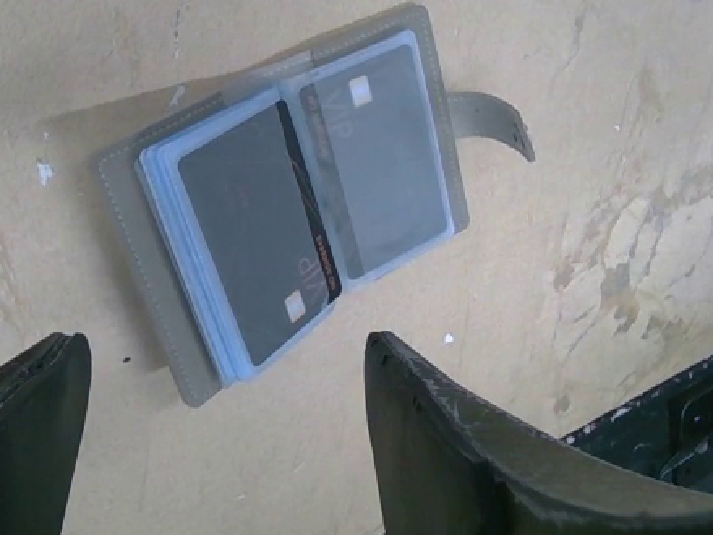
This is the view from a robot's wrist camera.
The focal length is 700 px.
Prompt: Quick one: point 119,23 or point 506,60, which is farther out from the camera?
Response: point 506,60

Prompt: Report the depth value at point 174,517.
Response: 29.4 centimetres

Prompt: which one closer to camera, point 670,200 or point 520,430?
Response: point 520,430

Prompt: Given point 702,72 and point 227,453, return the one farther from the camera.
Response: point 702,72

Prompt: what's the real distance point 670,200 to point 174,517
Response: 32.4 centimetres

